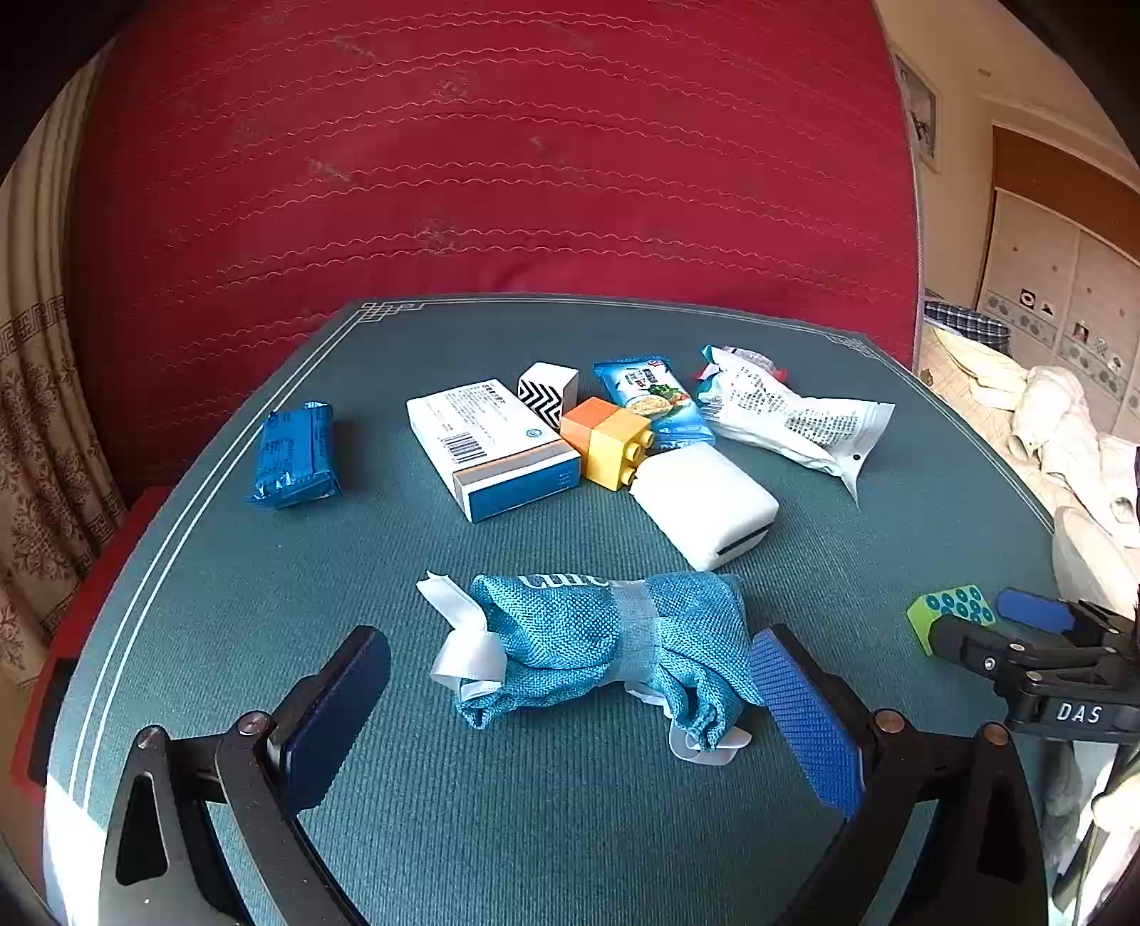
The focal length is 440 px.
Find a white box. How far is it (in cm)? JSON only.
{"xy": [489, 448], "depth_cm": 22.4}
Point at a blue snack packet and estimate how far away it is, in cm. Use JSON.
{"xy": [294, 451], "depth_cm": 20.7}
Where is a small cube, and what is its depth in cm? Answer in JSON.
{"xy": [548, 387], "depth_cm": 26.4}
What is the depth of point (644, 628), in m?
0.13
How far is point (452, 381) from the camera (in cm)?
32.5
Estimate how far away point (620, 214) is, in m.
0.53
